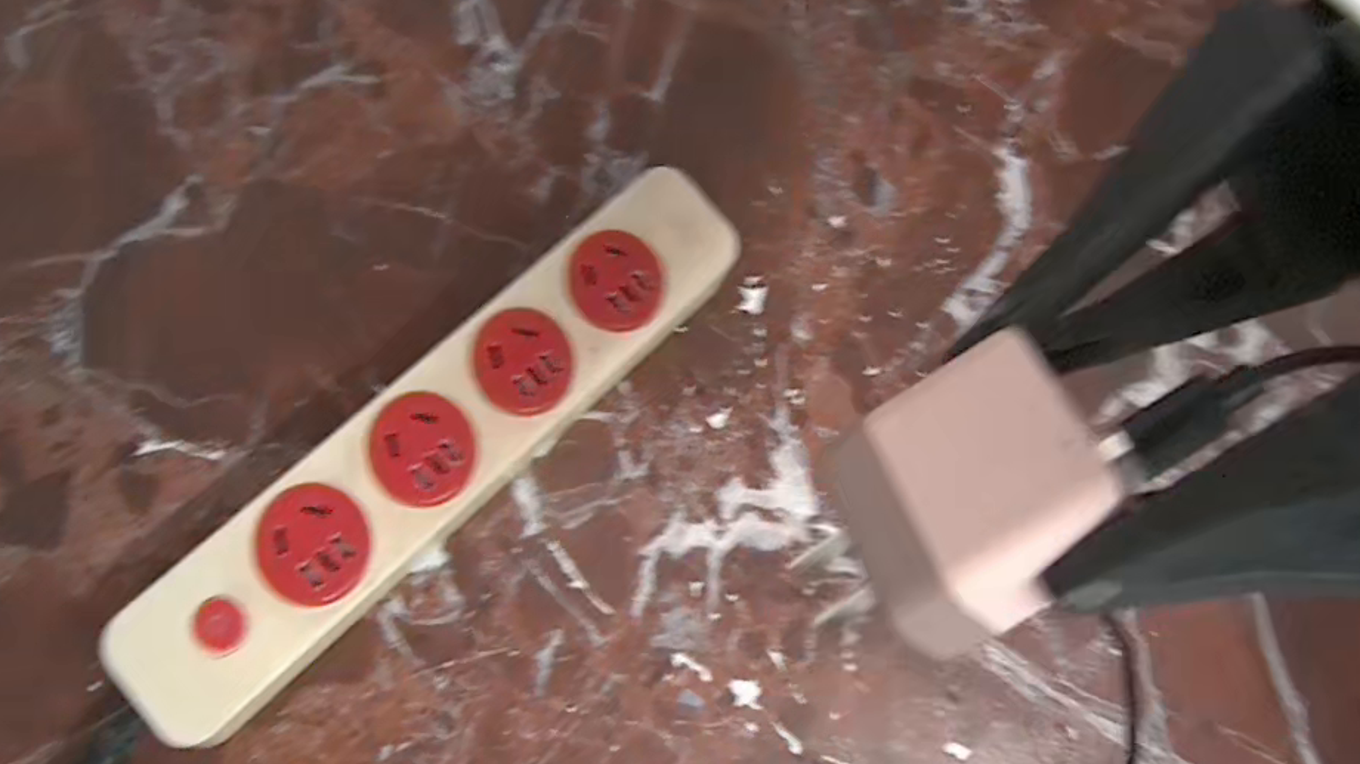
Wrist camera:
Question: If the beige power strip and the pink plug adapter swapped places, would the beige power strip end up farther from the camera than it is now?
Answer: no

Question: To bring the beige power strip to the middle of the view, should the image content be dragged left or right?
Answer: right

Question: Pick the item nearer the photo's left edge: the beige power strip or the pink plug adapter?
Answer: the beige power strip

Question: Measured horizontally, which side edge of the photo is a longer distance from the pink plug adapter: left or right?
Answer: left

